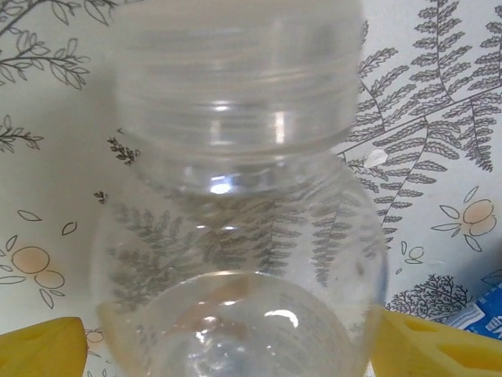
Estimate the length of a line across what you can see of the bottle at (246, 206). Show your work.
Physical size ≈ 8.7 cm
Edge pixels: (105, 206), (371, 206)
Size in the image = 371 − 105 = 266 px
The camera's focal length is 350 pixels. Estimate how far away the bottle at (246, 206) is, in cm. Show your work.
Distance from the camera = focal length × physical size ÷ size in the image = 350 × 8.7 ÷ 266 = 11.4 cm
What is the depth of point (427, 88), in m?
0.097
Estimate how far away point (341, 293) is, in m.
0.135
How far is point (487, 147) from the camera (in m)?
0.109
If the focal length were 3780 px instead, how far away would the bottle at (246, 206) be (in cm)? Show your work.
Distance from the camera = focal length × physical size ÷ size in the image = 3780 × 8.7 ÷ 266 = 123.6 cm
